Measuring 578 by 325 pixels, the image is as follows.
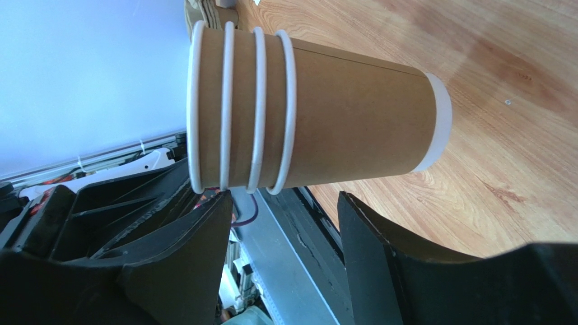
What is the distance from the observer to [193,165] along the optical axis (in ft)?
0.401

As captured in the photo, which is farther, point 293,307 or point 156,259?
point 293,307

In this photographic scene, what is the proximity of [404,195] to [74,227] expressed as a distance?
0.246 metres

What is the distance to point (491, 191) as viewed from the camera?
193 millimetres

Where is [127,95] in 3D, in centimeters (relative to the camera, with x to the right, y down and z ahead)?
(-39.4, -16.4, 72.3)

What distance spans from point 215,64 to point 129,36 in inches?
25.27

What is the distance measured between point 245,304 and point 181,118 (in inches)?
27.89

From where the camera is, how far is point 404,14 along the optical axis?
0.208 meters

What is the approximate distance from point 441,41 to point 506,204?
0.377 ft

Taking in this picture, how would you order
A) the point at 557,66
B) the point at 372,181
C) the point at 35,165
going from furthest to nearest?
the point at 35,165
the point at 372,181
the point at 557,66

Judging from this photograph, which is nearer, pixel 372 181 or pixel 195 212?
pixel 195 212

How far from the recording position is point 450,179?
21.7cm

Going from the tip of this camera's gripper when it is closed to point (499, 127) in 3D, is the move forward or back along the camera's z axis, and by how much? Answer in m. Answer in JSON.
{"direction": "forward", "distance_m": 0.027}

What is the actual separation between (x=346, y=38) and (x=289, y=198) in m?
0.286

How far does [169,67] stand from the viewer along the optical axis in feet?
2.380

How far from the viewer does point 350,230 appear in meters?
0.117

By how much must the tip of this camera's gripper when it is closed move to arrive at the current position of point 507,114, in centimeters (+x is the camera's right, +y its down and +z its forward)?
(13.2, -4.5, 2.2)

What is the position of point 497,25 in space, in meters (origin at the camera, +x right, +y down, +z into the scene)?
(0.119, -0.077, 0.162)

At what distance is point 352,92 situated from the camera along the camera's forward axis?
131mm

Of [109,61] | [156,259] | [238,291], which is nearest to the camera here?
[156,259]

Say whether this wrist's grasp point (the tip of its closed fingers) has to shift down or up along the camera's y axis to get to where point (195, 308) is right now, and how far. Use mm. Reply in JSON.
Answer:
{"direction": "down", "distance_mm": 29}

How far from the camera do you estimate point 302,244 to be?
0.479 metres

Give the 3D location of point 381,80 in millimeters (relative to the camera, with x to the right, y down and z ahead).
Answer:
(46, -39, 139)

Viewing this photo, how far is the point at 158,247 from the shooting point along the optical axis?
0.075m

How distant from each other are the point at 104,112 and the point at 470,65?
78.8 cm

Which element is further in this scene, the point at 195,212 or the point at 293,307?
the point at 293,307

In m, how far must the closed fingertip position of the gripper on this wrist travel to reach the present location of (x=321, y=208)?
0.274
